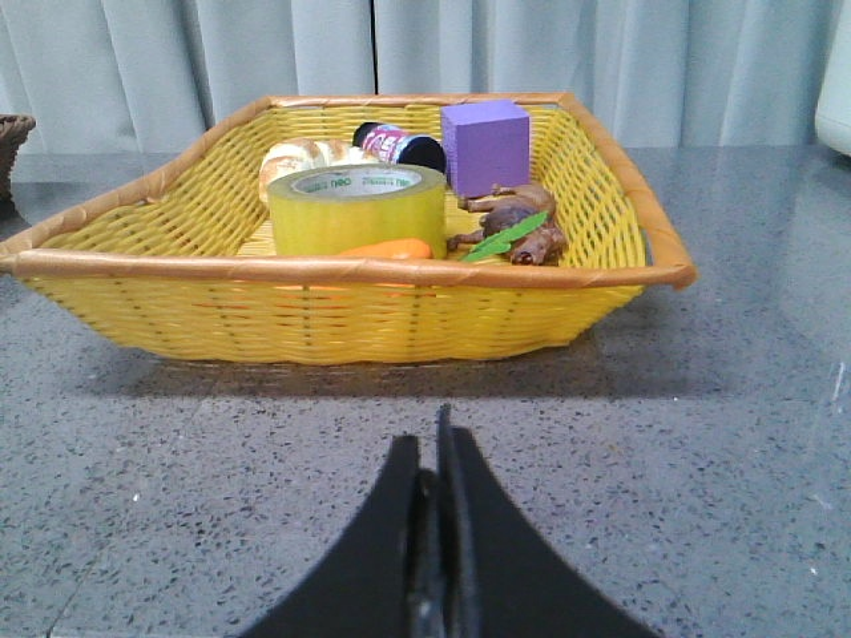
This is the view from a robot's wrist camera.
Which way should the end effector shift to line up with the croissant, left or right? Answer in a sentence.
Pretty sure it's left.
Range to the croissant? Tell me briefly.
Looks like 49.4 centimeters.
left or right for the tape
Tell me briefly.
Left.
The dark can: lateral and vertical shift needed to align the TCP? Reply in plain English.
Needs 3.2 centimeters to the left and 0.7 centimeters up to point at the dark can.
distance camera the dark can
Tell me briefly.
Approximately 52.8 centimeters.
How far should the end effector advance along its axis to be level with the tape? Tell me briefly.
Approximately 25.9 centimeters.
